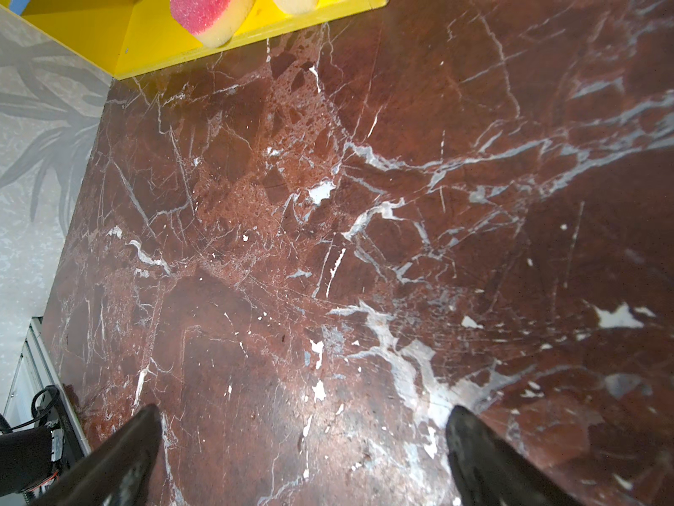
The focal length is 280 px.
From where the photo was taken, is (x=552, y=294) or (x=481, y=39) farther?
(x=481, y=39)

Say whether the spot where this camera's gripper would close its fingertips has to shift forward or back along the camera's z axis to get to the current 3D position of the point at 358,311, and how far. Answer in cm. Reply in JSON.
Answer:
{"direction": "forward", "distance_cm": 8.3}

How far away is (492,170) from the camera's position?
0.156 meters

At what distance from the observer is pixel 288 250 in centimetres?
21.0

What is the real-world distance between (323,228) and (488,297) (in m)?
0.103

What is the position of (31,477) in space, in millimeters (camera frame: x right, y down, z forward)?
(-361, 249, 289)

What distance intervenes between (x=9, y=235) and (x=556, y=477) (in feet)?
2.547

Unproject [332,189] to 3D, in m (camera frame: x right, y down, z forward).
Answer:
(-0.005, -0.041, 0.201)

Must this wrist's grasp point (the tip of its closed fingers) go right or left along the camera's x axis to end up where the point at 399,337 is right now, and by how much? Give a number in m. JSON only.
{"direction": "right", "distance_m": 0.047}

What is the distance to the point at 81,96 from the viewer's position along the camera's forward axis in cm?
49.4

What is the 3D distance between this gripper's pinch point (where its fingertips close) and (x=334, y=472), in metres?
0.100

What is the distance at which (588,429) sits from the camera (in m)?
0.124

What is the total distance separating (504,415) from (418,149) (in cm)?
13.3

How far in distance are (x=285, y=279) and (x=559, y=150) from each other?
164 mm

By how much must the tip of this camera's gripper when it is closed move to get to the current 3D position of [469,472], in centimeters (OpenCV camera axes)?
(5.1, 0.8, -0.6)

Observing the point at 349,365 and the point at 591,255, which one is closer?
the point at 591,255

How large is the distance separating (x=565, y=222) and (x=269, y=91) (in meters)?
0.231

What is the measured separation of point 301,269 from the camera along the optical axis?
0.660 ft

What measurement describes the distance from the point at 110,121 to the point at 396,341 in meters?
0.581

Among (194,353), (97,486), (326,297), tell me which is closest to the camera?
(97,486)

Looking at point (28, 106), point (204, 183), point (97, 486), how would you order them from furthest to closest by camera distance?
point (28, 106), point (204, 183), point (97, 486)

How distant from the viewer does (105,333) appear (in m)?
0.334

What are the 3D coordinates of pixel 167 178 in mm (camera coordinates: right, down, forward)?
(-205, -83, 318)

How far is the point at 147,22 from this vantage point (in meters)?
0.404

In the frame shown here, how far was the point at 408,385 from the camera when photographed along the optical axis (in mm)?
156

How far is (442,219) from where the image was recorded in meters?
0.162
